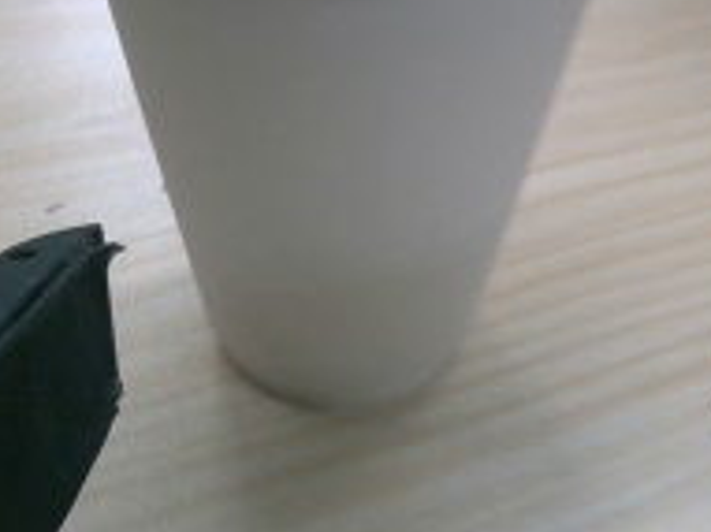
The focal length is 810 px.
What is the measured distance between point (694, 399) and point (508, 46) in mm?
108

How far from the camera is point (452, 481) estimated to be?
6.43 inches

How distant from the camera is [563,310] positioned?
7.69 inches

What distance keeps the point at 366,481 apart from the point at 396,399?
20 mm

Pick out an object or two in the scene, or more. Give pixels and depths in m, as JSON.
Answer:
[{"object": "cup", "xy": [355, 117], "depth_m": 0.106}]

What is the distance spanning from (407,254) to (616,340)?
77 millimetres

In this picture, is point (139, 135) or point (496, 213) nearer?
point (496, 213)

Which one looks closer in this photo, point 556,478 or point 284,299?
point 284,299

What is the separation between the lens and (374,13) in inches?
3.61

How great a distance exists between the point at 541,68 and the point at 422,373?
7.9 centimetres

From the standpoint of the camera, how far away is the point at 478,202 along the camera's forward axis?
0.13 m

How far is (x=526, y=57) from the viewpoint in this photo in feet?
0.36

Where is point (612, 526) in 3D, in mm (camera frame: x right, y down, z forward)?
(49, 50, 158)

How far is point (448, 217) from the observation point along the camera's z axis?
0.432 feet

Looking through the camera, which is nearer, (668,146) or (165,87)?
(165,87)

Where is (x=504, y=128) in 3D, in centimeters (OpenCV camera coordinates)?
(2.3, -2.1, 12.2)

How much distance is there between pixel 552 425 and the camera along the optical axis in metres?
0.17

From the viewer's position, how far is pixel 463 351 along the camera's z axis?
0.19 metres
